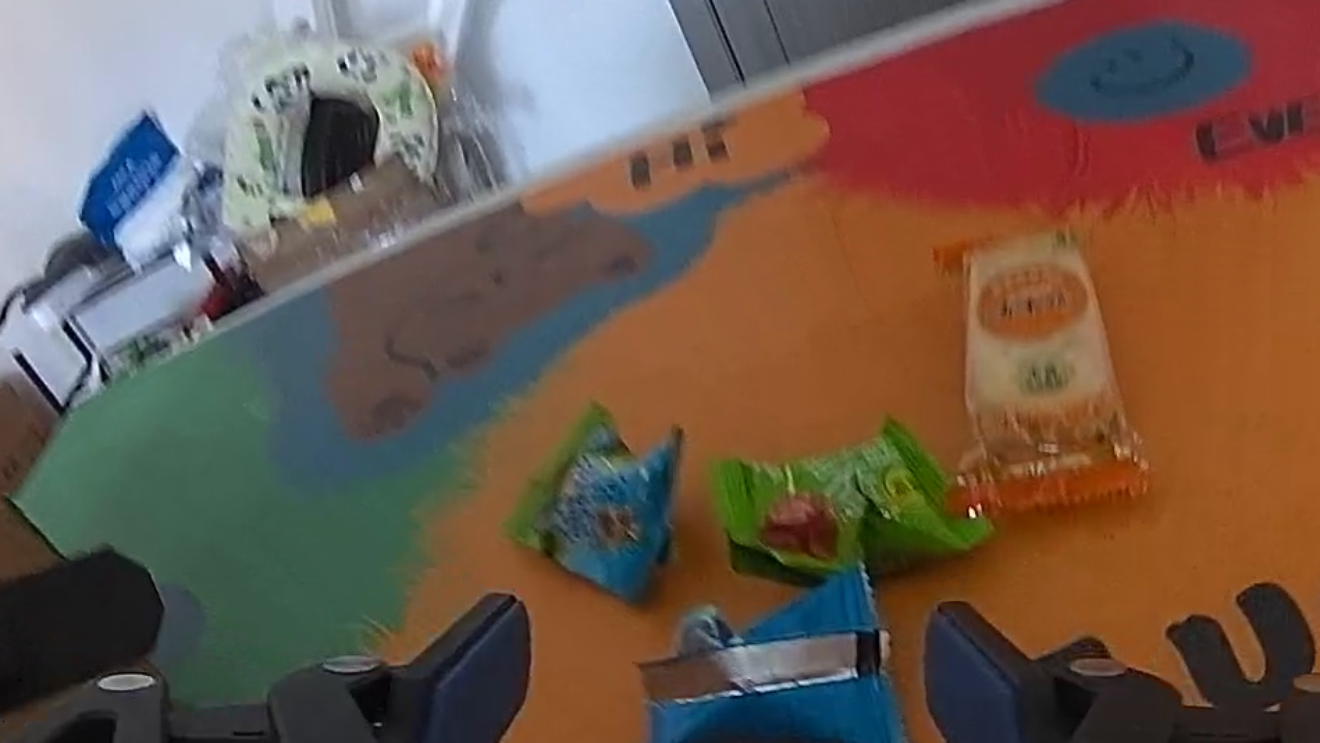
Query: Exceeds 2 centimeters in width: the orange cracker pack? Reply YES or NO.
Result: YES
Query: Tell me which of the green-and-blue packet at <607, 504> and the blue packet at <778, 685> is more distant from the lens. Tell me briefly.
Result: The green-and-blue packet, I'd say.
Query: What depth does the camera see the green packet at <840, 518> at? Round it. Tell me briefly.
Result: Somewhere near 24 centimeters.
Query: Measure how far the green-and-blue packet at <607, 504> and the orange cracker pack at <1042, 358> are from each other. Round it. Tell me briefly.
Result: Approximately 12 centimeters.
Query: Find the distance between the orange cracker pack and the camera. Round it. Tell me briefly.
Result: Approximately 25 centimeters.
